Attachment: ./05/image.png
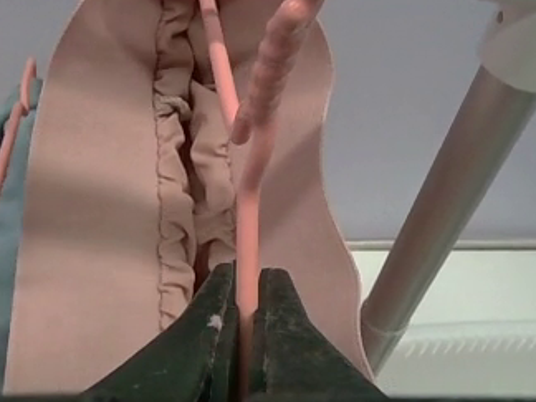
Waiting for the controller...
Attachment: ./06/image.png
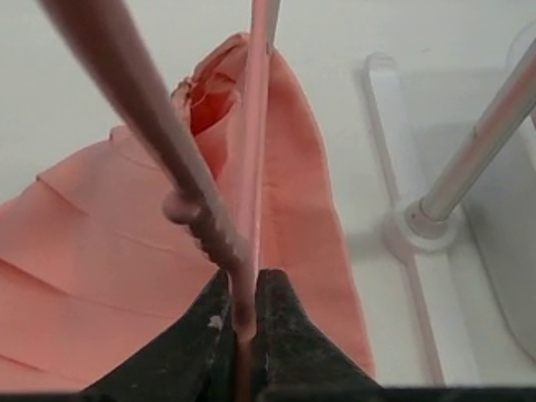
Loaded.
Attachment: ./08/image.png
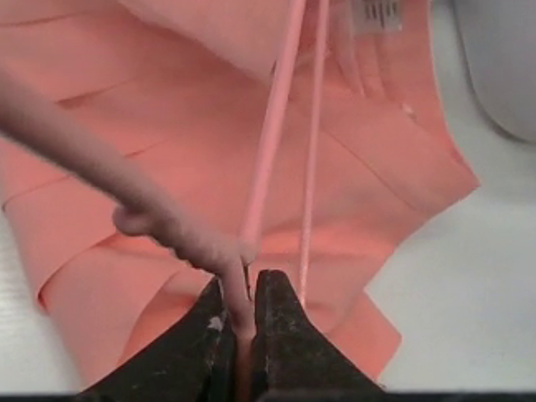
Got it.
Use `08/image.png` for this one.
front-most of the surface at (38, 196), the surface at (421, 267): the surface at (38, 196)
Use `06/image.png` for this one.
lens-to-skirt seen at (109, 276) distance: 43 cm
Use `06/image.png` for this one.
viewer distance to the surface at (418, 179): 56 cm
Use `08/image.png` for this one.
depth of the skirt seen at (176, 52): 40 cm
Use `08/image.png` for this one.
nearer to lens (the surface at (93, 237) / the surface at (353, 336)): the surface at (93, 237)
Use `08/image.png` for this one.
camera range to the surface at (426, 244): 50 cm
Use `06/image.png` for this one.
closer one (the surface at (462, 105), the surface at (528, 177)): the surface at (528, 177)
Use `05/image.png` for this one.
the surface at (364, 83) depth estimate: 59 cm
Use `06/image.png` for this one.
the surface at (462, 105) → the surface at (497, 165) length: 17 cm
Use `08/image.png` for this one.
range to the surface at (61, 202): 38 cm
